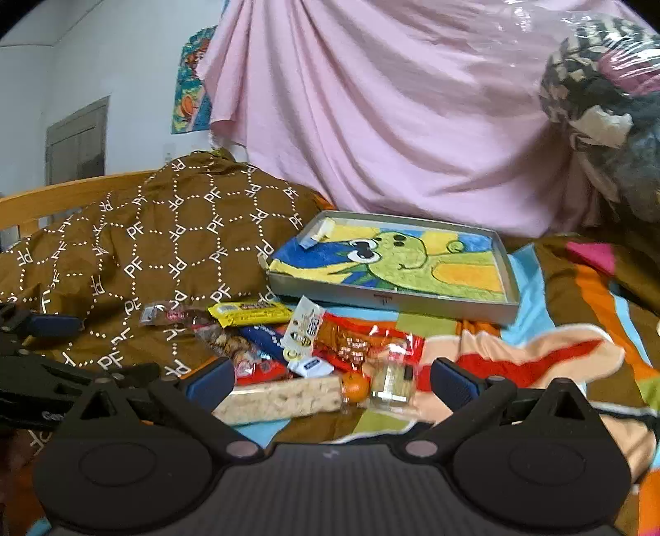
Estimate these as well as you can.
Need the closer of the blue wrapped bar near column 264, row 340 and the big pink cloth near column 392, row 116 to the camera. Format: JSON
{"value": "blue wrapped bar"}

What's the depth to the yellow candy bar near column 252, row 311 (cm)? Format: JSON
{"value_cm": 36.7}

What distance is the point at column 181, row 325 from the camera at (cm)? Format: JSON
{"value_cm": 35.0}

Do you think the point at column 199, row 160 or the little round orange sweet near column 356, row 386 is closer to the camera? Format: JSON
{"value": "little round orange sweet near column 356, row 386"}

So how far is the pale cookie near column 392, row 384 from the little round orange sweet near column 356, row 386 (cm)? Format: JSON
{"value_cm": 3.8}

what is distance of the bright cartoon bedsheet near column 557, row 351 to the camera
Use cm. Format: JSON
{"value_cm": 28.3}

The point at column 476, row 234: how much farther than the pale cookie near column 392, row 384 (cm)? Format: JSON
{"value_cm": 23.7}

